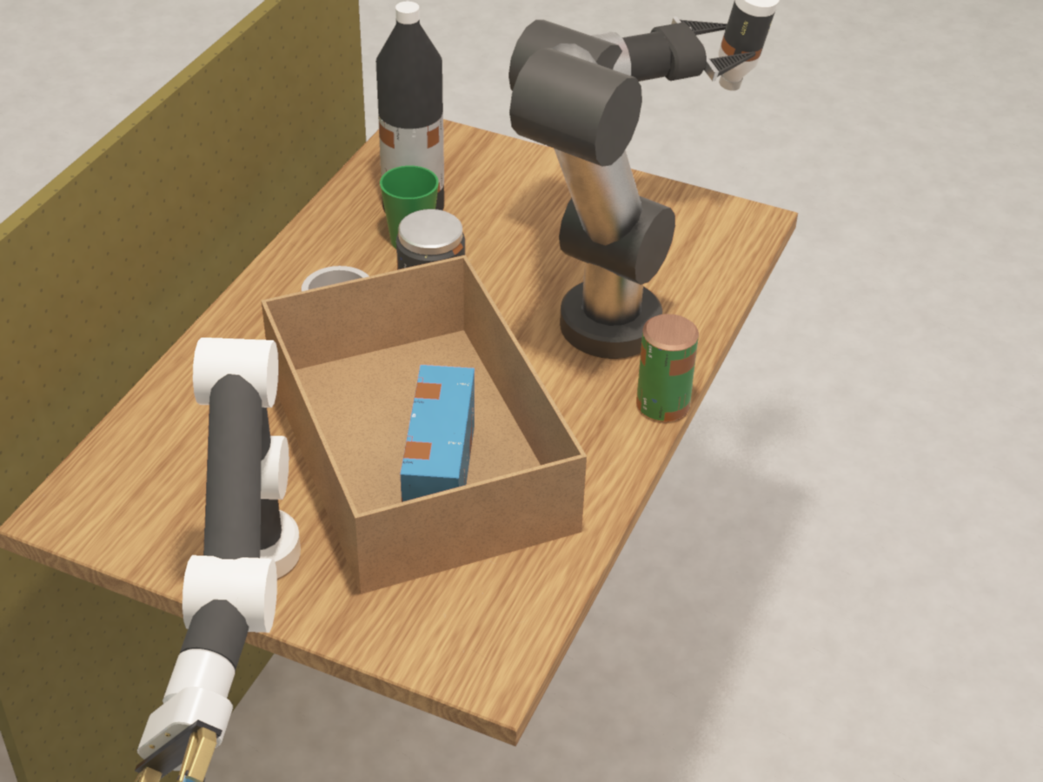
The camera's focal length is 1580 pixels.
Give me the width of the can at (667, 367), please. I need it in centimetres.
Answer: 6
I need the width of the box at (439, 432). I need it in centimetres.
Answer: 7
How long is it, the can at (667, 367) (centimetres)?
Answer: 13
